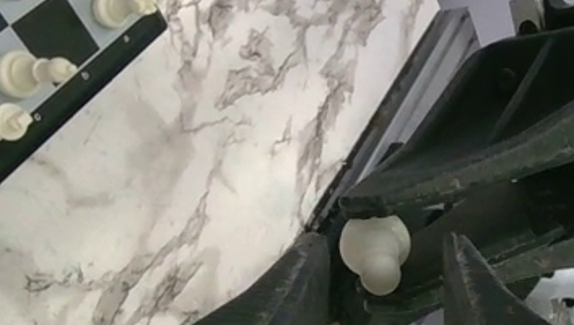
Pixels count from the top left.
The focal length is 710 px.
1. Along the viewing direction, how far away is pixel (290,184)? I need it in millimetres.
~494 mm
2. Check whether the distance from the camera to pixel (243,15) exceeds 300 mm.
yes
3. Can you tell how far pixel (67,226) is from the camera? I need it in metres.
~0.354 m
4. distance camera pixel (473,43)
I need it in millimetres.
~771 mm
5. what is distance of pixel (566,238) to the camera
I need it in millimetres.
~154 mm
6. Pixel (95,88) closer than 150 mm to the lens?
no
